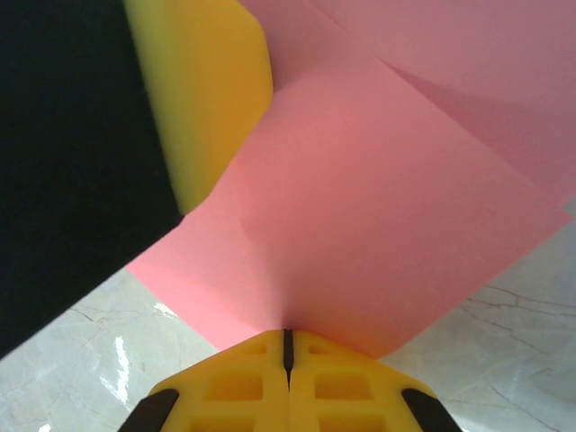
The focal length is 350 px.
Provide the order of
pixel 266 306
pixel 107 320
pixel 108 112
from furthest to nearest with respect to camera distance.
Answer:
pixel 107 320
pixel 266 306
pixel 108 112

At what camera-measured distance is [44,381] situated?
0.545ft

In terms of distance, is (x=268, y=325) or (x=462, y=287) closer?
(x=462, y=287)

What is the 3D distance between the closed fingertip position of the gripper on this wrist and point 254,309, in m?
0.015

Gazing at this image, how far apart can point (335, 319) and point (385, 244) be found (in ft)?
0.082

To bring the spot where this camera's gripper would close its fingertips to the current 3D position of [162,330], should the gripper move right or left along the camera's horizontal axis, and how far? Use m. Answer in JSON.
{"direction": "left", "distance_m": 0.043}

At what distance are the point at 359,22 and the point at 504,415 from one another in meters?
0.091

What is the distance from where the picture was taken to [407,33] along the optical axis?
2.51 inches

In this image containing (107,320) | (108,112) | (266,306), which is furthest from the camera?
(107,320)

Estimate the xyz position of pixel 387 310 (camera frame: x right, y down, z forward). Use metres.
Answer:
(0.025, 0.022, 0.084)

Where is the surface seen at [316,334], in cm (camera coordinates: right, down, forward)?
(0.9, 3.1, 9.3)

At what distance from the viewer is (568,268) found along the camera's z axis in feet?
0.216

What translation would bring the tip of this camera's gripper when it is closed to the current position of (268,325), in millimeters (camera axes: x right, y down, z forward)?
(-6, -5, 6)

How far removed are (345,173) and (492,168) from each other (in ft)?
0.092

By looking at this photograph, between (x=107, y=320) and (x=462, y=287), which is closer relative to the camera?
(x=462, y=287)

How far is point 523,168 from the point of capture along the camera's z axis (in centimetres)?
6.3

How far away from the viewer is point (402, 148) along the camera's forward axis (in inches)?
2.77

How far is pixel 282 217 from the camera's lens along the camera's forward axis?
0.087 meters

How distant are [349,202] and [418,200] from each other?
14 millimetres

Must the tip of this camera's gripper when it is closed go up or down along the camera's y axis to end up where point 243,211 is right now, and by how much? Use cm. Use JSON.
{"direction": "up", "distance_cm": 3.7}

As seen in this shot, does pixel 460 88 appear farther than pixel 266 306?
No

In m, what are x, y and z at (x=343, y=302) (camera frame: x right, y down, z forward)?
(0.015, 0.021, 0.087)

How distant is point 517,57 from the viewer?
0.193 feet

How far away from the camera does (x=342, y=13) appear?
0.219ft

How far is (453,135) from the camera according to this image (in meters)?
0.066

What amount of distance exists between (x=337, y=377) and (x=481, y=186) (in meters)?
0.047
